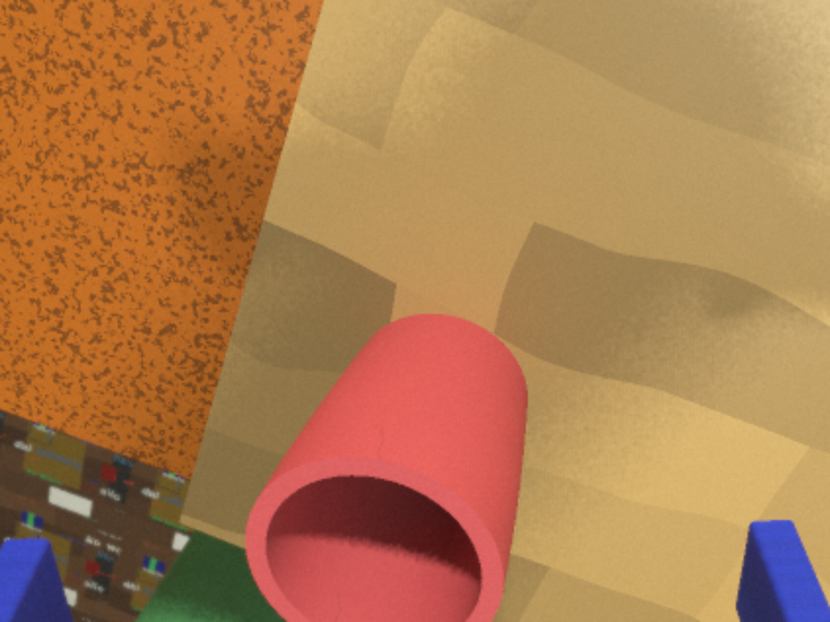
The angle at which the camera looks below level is 60°.
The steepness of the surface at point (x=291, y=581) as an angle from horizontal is 89°.
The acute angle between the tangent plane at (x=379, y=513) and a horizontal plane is 86°.
